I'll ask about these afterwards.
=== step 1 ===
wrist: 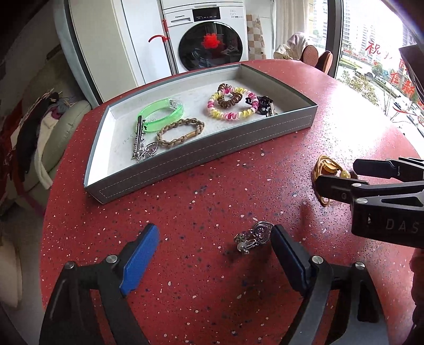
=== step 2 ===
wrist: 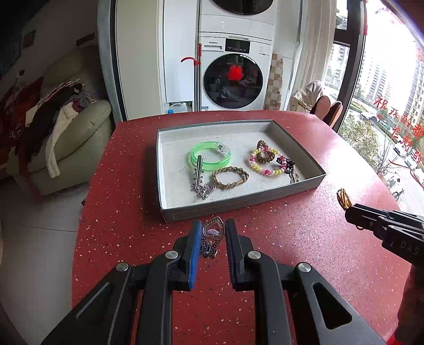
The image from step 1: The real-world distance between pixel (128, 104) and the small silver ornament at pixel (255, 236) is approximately 30.8 cm.
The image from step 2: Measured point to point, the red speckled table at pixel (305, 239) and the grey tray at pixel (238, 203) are 11.7 cm apart.
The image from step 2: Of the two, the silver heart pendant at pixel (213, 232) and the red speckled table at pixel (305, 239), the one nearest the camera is the silver heart pendant.
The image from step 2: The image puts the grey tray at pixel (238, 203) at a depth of 22.5 cm.
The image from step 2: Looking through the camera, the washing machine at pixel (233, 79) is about 111.9 cm away.
